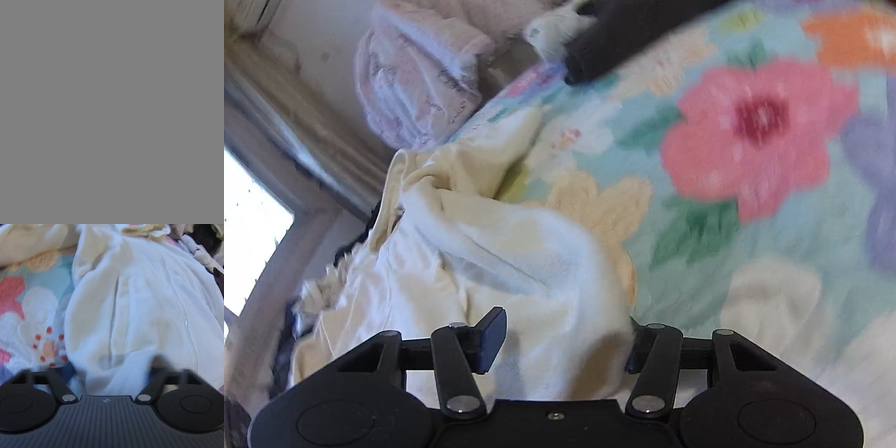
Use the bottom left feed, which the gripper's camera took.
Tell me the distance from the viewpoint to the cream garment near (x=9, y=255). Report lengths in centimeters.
approximately 13 cm
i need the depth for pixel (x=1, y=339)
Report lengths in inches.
approximately 4 in
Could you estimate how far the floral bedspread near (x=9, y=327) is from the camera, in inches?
approximately 5 in
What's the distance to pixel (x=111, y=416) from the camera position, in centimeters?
approximately 5 cm
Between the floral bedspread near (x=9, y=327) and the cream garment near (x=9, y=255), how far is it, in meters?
approximately 0.14 m
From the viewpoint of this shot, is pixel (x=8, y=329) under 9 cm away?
nope
